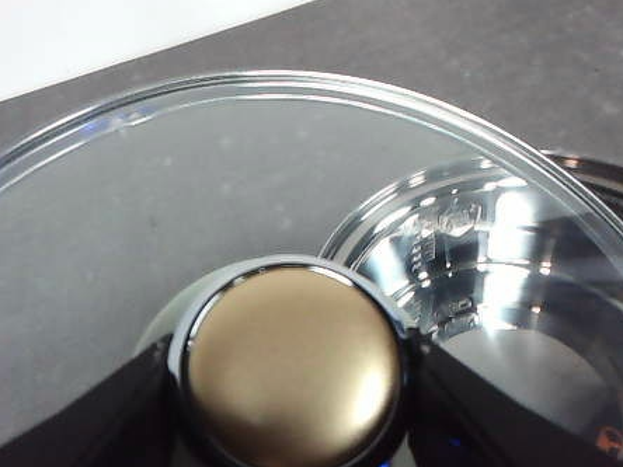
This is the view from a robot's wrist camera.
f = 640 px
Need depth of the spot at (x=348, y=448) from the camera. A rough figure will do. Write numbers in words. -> ten centimetres
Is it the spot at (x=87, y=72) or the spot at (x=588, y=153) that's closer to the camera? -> the spot at (x=588, y=153)
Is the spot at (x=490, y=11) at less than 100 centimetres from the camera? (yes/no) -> yes
